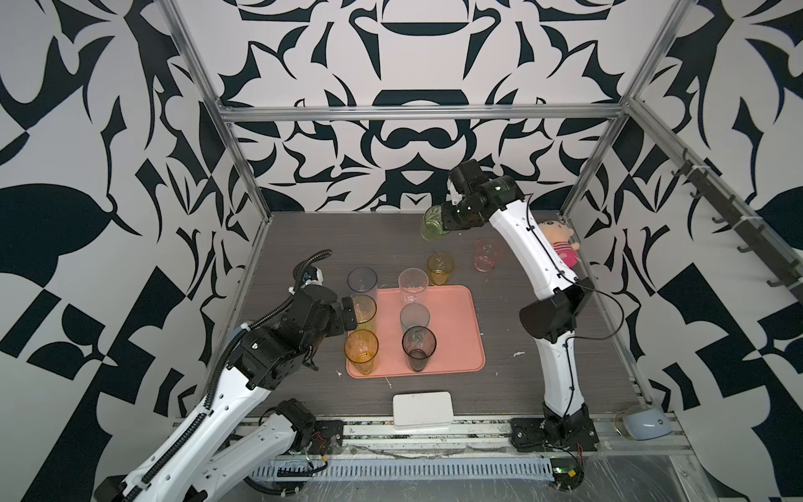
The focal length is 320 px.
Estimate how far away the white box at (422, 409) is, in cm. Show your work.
Physical span ~ 14.7 cm
Endpoints: (391, 409), (453, 409)
Span in the image = 453 - 391 = 62 px
Distance from the camera = focal length * physical span / span in the image = 320 * 14.7 / 62 = 75.9 cm
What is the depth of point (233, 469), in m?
0.517
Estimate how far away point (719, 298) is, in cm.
67.8
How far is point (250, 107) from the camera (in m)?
0.949
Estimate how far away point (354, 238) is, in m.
1.273
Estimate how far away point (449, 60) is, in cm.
85.8
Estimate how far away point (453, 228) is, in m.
0.769
